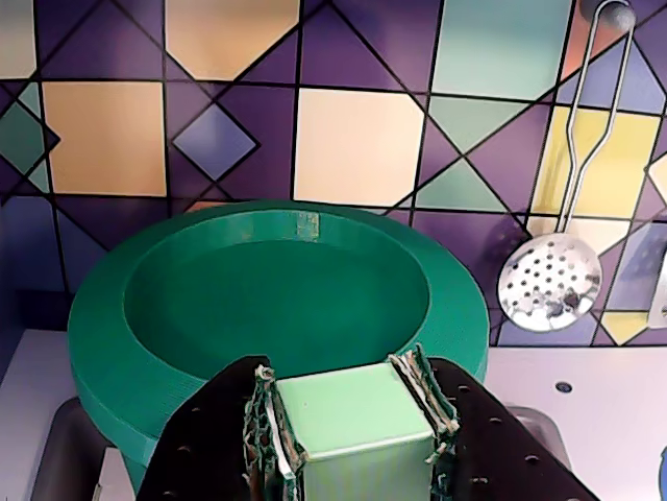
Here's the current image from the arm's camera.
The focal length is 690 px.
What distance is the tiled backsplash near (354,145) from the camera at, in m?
Roughly 0.340 m.
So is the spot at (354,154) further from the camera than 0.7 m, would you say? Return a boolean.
false
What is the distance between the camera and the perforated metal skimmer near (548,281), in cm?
36.5 cm.
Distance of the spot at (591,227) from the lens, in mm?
The depth is 372 mm.
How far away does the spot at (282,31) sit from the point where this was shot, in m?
Around 0.310 m.
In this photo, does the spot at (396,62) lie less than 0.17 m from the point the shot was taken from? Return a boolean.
false
